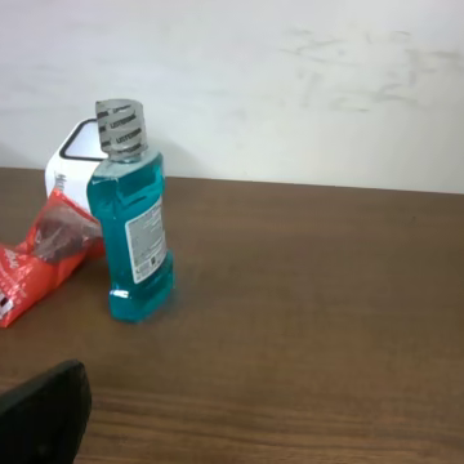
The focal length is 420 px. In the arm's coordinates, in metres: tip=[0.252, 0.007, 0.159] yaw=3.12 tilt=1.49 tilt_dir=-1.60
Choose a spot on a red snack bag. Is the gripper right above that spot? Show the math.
Red snack bag: pixel (12, 276)
Spot straight below the gripper: below the picture
Offset right in the picture ≈ -0.224 m
Offset up in the picture ≈ 0.213 m
Picture right, in the arm's axes = (cos(yaw), sin(yaw)) = (cos(3.12), sin(3.12)) = (-1.000, 0.022)
Picture up, in the arm's axes = (-sin(yaw), cos(yaw)) = (-0.022, -1.000)
Move = offset right × picture right + offset up × picture up = -0.224 × (-1.000, 0.022) + 0.213 × (-0.022, -1.000) = (0.219, -0.218) m
Goal = tip + move = (0.252, 0.007) + (0.219, -0.218) = (0.471, -0.211) m
Distance to move = √(0.219² + (-0.218)²) = 0.309 m
Lined up (within 0.02 m)? 0.309 ≥ 0.02, so no
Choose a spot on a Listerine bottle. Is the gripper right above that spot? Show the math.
Listerine bottle: pixel (126, 186)
Spot straight below the gripper: below the picture
Offset right in the picture ≈ -0.116 m
Offset up in the picture ≈ 0.211 m
Picture right, in the arm's axes = (cos(yaw), sin(yaw)) = (cos(3.12), sin(3.12)) = (-1.000, 0.022)
Picture up, in the arm's axes = (-sin(yaw), cos(yaw)) = (-0.022, -1.000)
Move = offset right × picture right + offset up × picture up = -0.116 × (-1.000, 0.022) + 0.211 × (-0.022, -1.000) = (0.111, -0.214) m
Goal = tip + move = (0.252, 0.007) + (0.111, -0.214) = (0.363, -0.207) m
Distance to move = √(0.111² + (-0.214)²) = 0.241 m
Lined up (within 0.02 m)? 0.241 ≥ 0.02, so no
